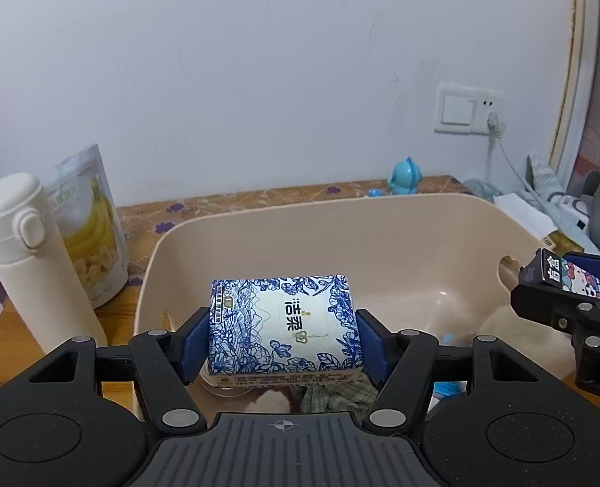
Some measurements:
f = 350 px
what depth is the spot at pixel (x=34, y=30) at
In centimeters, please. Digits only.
31.9

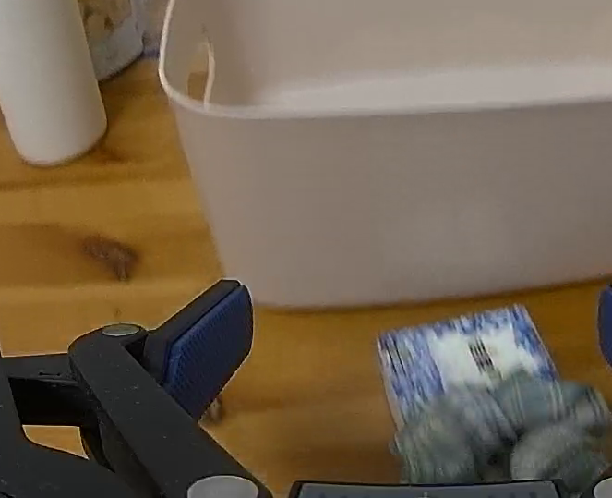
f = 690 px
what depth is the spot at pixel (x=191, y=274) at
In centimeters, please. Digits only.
33.9

